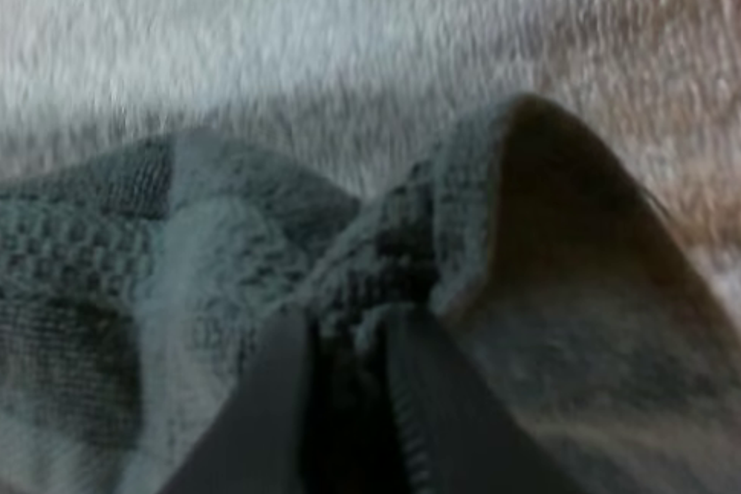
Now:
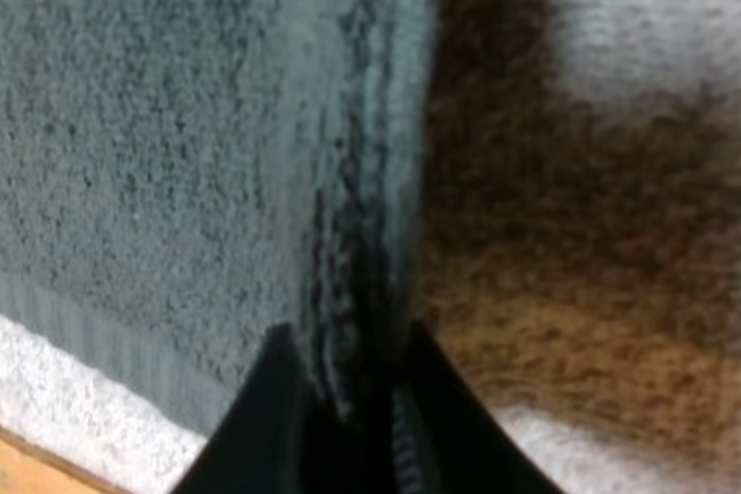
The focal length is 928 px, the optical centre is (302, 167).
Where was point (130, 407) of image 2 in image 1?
out of view
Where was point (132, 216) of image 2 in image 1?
out of view
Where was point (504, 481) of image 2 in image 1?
on the gripper
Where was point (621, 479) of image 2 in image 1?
out of view
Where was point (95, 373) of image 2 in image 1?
out of view
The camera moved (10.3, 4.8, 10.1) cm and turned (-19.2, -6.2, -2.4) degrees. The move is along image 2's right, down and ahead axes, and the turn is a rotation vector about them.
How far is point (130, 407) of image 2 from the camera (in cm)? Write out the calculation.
In image 1: out of view, so can't triangulate
Depth by eye ≈ 19.4 cm
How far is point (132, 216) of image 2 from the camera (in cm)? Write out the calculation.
In image 1: out of view, so can't triangulate
Depth by eye ≈ 15.9 cm
